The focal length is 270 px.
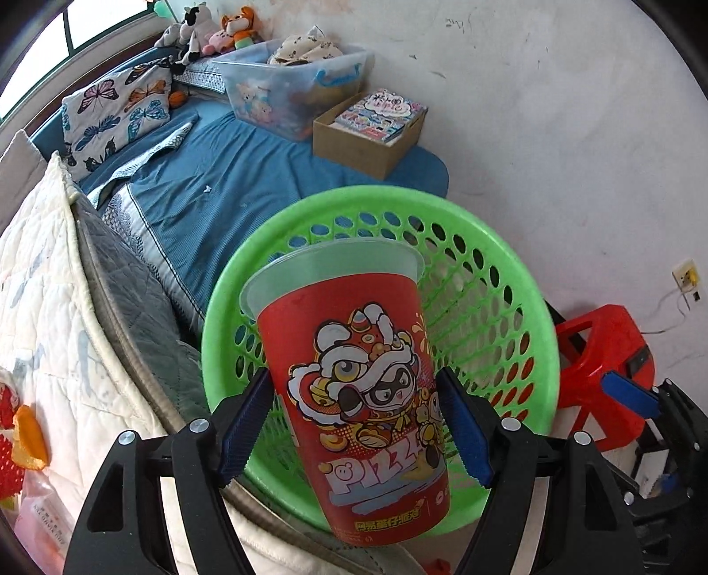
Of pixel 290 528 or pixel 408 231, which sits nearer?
pixel 290 528

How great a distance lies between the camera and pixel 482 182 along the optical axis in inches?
26.32

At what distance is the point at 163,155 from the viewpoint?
62.9 cm

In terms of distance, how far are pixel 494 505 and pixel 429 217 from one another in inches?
9.14

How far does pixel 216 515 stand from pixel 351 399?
0.181 feet

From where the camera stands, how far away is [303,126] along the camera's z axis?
0.619 meters

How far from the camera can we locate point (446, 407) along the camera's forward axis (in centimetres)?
9.9

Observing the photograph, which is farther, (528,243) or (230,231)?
(528,243)

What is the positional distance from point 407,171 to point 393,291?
651 millimetres

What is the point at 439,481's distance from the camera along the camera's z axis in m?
0.084

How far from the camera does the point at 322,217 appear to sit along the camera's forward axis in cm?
22.2

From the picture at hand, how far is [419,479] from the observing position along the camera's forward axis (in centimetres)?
7.9

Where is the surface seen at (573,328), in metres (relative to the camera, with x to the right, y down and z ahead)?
(0.624, 0.078, 0.582)

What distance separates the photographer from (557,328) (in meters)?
0.665

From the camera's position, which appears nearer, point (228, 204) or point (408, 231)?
point (408, 231)

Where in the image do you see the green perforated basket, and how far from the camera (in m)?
(522, 309), 0.208 m

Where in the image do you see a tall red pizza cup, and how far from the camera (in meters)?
(354, 385), 0.085 meters

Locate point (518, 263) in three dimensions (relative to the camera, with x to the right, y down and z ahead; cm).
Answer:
(14.6, -3.3, 20.7)

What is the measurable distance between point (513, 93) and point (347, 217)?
593 mm

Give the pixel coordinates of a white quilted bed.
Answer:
(44, 309)
